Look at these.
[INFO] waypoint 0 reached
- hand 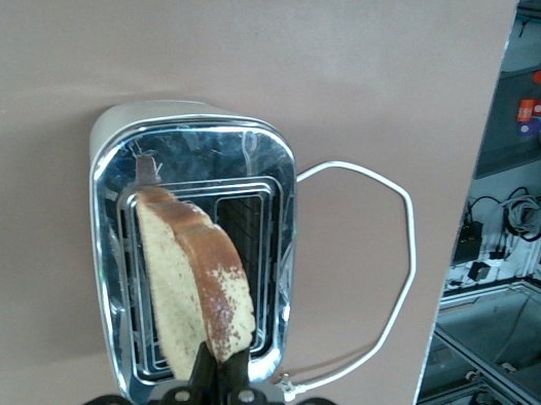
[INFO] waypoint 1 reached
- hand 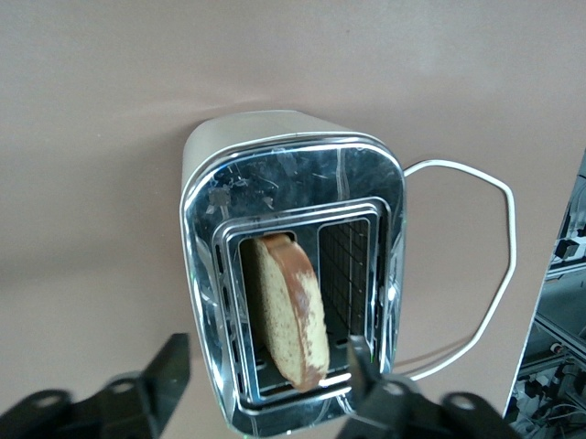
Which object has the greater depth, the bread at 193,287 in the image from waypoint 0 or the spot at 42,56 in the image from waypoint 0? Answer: spot at 42,56 in the image from waypoint 0
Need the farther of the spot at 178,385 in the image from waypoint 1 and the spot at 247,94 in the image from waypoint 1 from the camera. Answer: spot at 247,94 in the image from waypoint 1
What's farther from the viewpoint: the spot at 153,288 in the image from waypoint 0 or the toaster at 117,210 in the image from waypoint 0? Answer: toaster at 117,210 in the image from waypoint 0
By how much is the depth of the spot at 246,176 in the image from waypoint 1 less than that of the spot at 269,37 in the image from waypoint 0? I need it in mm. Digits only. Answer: 246
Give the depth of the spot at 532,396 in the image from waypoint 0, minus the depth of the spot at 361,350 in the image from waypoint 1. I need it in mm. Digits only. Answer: 1131
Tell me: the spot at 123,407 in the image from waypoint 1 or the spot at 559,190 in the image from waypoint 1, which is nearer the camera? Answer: spot at 123,407 in the image from waypoint 1
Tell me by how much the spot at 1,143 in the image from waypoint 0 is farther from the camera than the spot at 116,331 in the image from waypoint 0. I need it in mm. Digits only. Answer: 82
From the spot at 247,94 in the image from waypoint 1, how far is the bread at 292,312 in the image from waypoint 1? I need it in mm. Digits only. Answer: 237
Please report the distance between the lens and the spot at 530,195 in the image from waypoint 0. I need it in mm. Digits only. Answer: 1818
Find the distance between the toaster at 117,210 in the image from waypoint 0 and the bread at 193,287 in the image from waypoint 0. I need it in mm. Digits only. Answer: 138
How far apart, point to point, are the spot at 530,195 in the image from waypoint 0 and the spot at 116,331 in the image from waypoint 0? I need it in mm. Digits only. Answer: 1993
